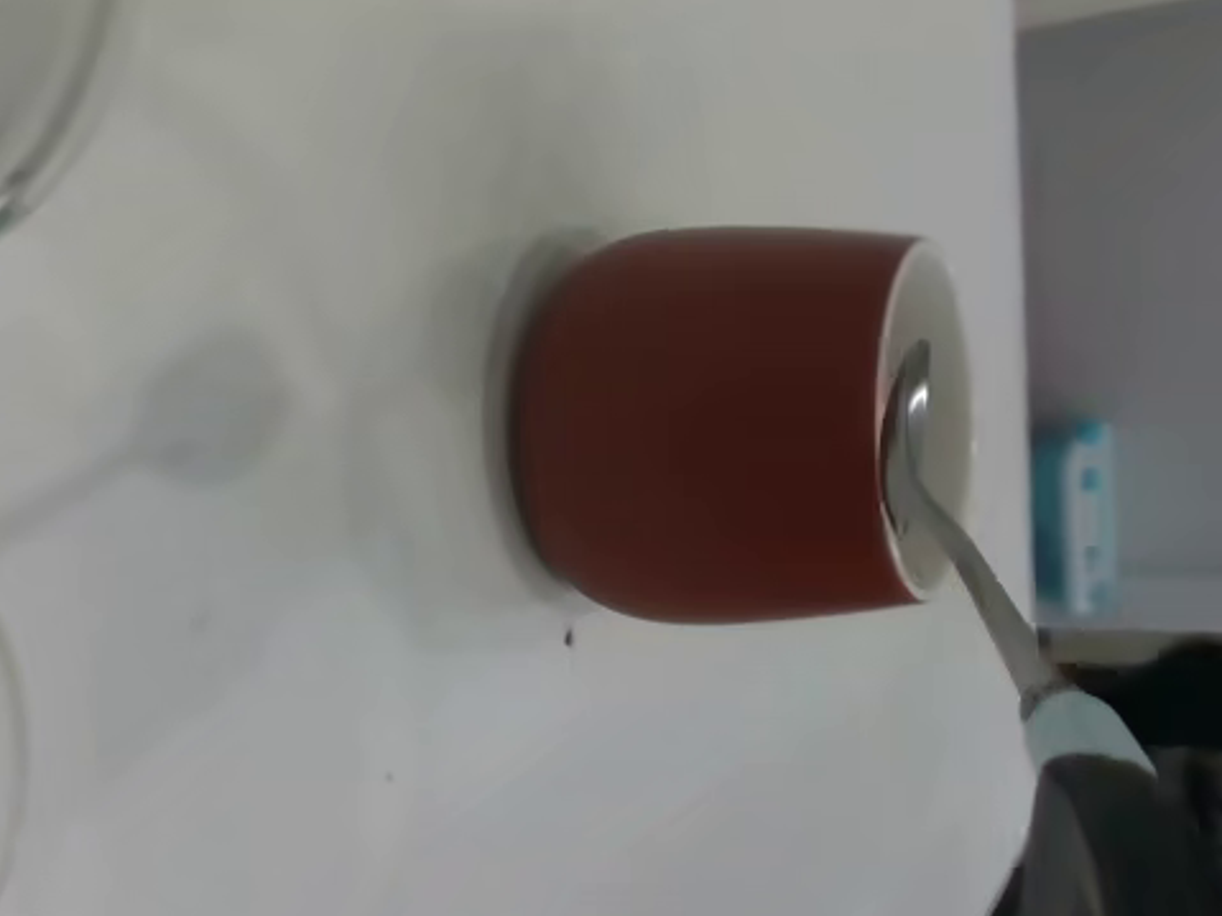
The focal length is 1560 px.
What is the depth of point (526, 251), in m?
0.362
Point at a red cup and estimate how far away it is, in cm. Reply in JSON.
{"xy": [702, 427], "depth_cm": 32.4}
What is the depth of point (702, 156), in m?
0.451
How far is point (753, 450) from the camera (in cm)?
32.1
